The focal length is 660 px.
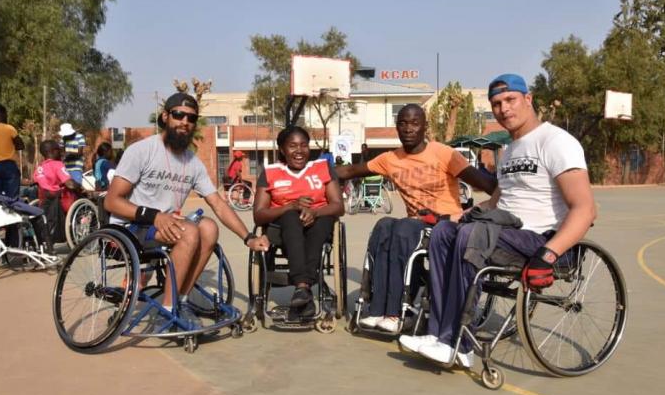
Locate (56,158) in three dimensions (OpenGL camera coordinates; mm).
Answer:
(-3541, 501, -8397)

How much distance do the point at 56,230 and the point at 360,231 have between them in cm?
511

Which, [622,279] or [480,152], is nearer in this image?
[622,279]

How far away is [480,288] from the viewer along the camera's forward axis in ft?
11.6

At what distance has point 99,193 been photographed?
927cm

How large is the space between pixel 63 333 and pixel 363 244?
5964mm

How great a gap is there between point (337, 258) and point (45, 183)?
16.8ft

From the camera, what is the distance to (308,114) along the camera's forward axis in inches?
1890

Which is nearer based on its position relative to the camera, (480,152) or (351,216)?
(351,216)

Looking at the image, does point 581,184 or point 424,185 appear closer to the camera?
point 581,184

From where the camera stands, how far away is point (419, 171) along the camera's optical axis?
16.0 feet

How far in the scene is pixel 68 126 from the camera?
933cm

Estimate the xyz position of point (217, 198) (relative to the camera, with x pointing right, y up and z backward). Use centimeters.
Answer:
(-84, -1, -477)

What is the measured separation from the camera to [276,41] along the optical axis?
132 ft

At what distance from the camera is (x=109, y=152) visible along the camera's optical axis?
1024 cm

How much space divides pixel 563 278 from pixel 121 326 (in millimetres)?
2504

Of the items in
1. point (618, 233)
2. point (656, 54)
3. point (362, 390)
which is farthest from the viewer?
point (656, 54)

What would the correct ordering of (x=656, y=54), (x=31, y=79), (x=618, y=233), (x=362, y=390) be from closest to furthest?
(x=362, y=390) < (x=618, y=233) < (x=31, y=79) < (x=656, y=54)

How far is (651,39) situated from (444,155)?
1629 inches

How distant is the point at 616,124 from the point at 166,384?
3585 cm

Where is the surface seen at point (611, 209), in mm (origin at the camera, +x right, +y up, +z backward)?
(6913, -297, -16251)

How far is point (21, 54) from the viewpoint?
26.6m

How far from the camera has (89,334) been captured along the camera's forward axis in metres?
4.40
